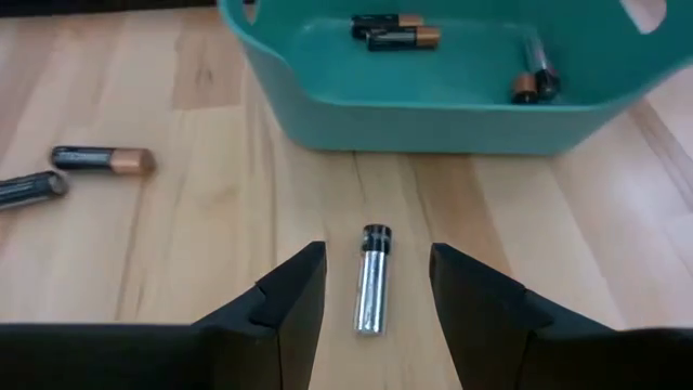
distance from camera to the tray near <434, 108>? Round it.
15cm, roughly.
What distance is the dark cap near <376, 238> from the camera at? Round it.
It's about 17cm away.
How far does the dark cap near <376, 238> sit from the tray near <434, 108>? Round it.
It's about 7cm.
